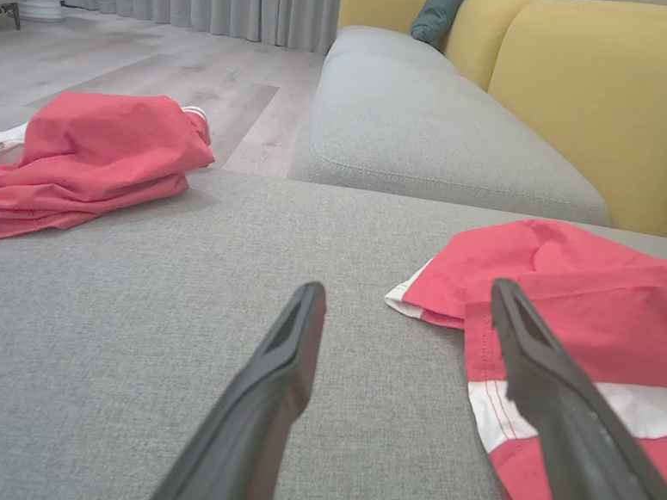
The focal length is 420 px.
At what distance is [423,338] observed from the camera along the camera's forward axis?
0.885ft

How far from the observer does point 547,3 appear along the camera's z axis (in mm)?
1236

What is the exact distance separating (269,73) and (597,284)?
8.827 feet

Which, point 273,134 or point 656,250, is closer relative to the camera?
point 656,250

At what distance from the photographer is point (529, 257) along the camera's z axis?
0.317m

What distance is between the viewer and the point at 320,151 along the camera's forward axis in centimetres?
67.8

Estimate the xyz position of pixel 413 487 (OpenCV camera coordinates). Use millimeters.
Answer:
(38, 114, 194)

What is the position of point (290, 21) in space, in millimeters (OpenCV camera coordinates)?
(-340, -1842, 3497)

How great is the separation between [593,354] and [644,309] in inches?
1.69

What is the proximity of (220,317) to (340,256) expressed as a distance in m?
0.108

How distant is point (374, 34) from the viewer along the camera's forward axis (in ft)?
7.149

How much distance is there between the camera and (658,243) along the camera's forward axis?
1.522 feet

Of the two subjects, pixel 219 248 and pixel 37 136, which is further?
pixel 37 136

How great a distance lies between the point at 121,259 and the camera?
0.317m

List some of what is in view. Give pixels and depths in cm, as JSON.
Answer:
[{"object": "garment", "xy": [655, 342], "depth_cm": 22.0}]

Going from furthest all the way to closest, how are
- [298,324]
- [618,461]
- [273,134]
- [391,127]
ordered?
1. [273,134]
2. [391,127]
3. [298,324]
4. [618,461]

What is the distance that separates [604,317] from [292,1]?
149.78 inches

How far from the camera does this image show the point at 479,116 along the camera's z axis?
0.904 metres
